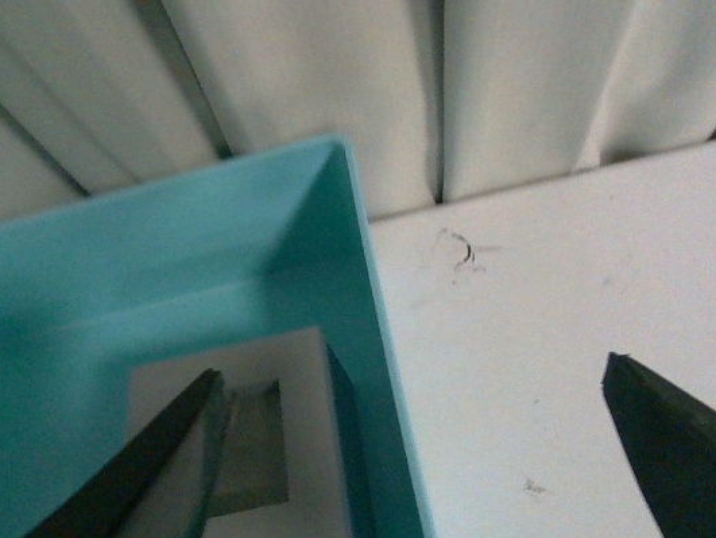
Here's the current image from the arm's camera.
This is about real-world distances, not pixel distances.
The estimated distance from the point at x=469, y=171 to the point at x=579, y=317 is 0.106m.
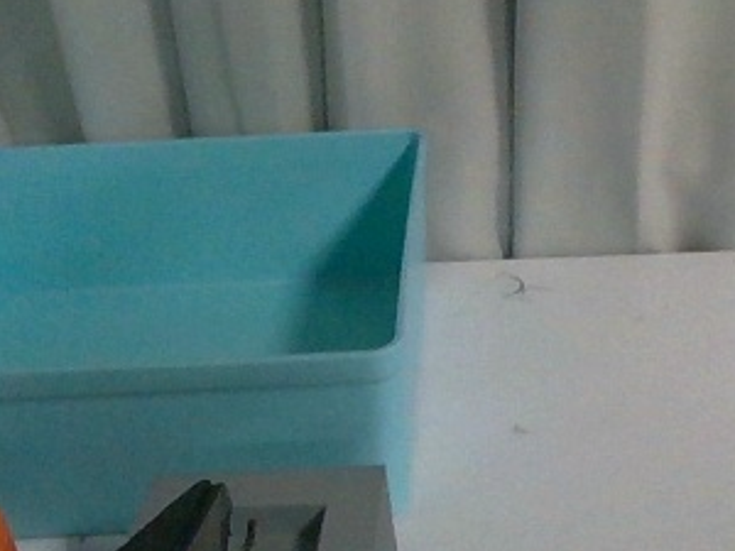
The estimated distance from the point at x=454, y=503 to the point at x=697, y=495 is 0.115m.
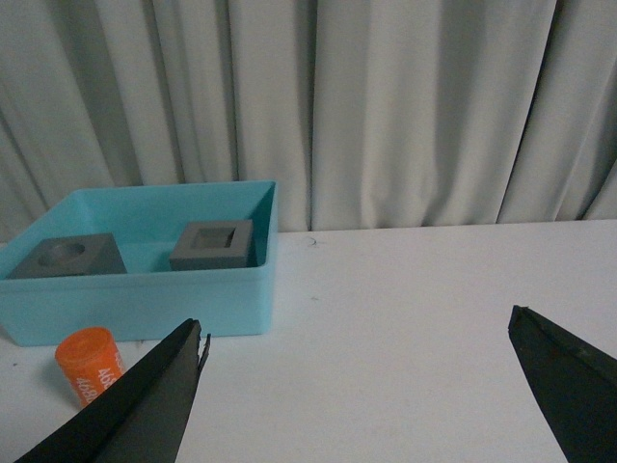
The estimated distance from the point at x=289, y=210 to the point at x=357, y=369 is 0.307m.
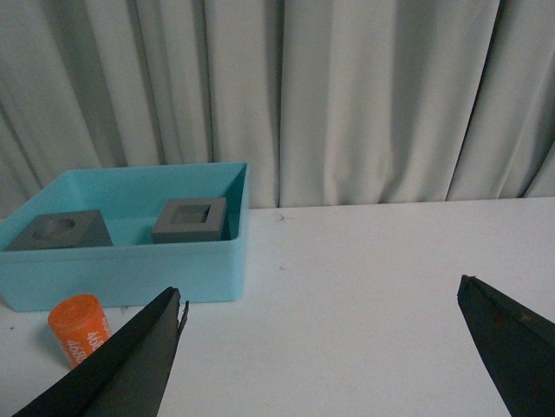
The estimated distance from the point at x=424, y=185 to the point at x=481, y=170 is 0.100m.
